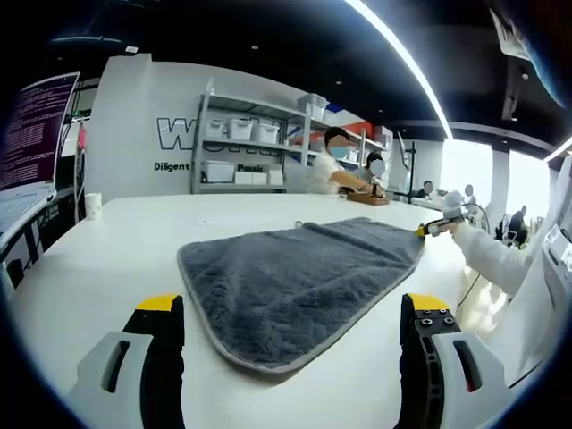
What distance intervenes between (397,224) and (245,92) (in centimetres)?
296.6

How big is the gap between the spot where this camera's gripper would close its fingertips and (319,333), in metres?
0.10

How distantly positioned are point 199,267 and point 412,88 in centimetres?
431.7

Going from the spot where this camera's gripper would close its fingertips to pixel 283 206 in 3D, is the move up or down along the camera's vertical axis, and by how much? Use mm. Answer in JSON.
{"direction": "up", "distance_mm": 84}

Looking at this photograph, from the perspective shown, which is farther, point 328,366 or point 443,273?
point 443,273

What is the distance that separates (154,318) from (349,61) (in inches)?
134.61

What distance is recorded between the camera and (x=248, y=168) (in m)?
2.94

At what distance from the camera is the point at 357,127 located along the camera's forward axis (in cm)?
445.0

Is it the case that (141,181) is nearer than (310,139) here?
Yes

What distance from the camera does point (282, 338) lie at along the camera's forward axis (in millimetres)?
161

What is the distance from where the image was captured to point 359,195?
1366 mm

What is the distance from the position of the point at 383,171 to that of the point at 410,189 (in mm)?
473

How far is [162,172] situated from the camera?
7.027 ft

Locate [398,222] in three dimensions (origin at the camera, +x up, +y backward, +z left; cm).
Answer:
(-4.1, -77.4, -49.9)

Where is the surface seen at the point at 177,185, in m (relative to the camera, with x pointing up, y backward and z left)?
(0.403, -2.317, 1.589)

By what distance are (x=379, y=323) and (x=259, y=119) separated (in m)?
3.20

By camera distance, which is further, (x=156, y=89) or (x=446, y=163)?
(x=446, y=163)

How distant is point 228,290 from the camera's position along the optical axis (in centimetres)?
22.3

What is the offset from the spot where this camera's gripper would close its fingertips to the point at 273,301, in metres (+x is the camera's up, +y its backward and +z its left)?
(-0.059, -0.094, 0.018)

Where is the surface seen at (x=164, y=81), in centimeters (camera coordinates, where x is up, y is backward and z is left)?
(189.3, -174.8, 180.5)

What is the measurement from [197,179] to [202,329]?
2154 millimetres

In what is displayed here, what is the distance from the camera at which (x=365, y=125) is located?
4631 millimetres

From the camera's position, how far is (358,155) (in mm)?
3643

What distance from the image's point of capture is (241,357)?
0.422 feet

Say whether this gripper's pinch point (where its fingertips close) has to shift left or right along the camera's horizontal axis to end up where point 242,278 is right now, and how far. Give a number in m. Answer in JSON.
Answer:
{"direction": "left", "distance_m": 0.067}

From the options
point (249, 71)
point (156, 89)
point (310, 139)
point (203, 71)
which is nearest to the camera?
point (156, 89)

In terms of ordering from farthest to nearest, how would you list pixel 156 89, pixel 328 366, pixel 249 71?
pixel 249 71 → pixel 156 89 → pixel 328 366
